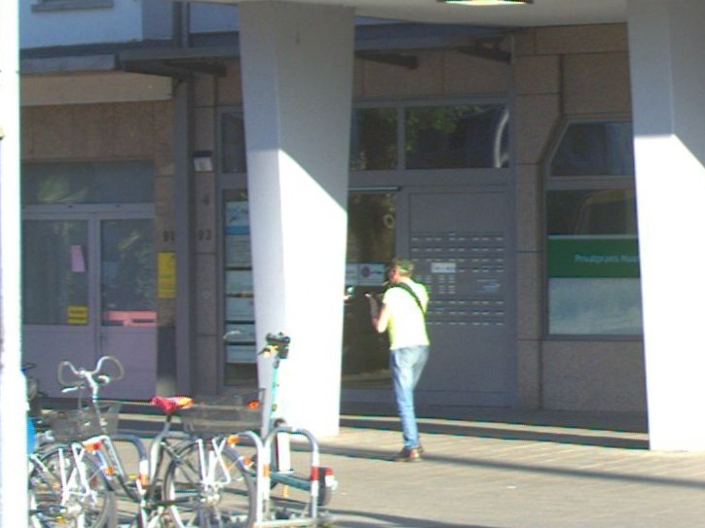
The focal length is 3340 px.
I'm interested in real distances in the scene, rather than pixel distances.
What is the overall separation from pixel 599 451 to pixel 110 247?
11.5 m

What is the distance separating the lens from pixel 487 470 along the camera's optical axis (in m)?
26.9

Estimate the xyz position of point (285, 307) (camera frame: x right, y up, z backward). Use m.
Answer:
(-0.61, -0.40, -30.83)

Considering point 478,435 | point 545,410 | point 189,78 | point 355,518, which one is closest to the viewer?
point 355,518

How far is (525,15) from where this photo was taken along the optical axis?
32774mm

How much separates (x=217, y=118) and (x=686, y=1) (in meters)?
9.92

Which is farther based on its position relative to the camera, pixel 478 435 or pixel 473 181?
pixel 473 181

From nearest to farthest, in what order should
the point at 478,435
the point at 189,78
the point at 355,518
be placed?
the point at 355,518 → the point at 478,435 → the point at 189,78

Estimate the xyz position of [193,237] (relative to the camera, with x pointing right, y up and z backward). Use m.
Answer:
(-1.77, 0.29, -37.44)

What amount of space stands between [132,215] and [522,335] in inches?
226

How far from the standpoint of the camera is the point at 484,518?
77.0ft

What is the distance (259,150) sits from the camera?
3708cm

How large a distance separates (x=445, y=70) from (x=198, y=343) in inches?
171

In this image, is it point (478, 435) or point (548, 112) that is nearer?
point (478, 435)

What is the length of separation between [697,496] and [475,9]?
29.0 feet

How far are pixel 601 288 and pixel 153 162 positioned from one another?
6533mm

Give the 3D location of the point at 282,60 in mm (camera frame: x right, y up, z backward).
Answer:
(-640, 1856, -30685)

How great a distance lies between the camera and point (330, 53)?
101 feet

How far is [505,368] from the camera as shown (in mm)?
34956

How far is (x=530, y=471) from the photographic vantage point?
26873 mm

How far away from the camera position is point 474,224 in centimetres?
3514

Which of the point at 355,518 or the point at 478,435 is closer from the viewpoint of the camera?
the point at 355,518

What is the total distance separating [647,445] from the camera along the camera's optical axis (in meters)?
28.6
